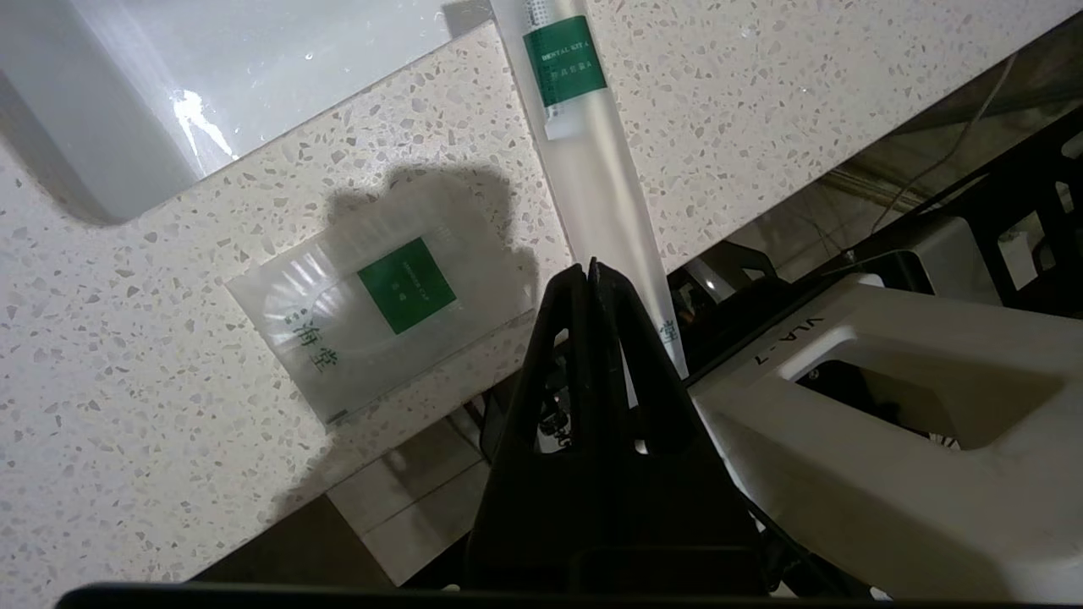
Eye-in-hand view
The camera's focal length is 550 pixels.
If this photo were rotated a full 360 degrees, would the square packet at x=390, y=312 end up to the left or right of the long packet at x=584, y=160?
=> left
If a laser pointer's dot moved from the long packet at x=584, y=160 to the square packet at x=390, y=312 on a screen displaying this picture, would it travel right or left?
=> left
